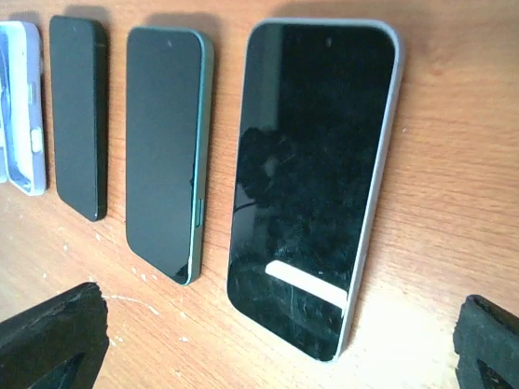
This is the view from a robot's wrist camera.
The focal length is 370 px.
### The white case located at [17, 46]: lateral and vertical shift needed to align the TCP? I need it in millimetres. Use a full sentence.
Lining the jaws up with the white case located at [17, 46] requires a translation of 245 millimetres to the left and 29 millimetres up.

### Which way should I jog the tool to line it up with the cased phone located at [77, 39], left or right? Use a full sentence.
To line up with the cased phone located at [77, 39], the gripper must shift left.

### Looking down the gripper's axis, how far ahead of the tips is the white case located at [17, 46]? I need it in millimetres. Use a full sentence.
Looking down the gripper's axis, the fingertips are behind the white case located at [17, 46] by 276 millimetres.

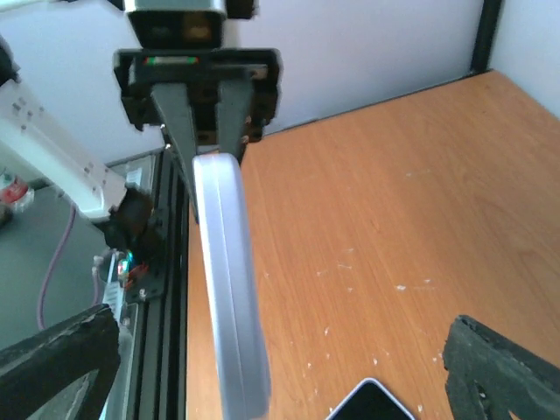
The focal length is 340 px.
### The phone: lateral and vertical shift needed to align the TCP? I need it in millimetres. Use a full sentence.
Lining the jaws up with the phone requires a translation of 102 millimetres to the right and 311 millimetres down.

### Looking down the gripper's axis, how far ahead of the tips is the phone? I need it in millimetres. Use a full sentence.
Looking down the gripper's axis, the fingertips are behind the phone by 178 millimetres.

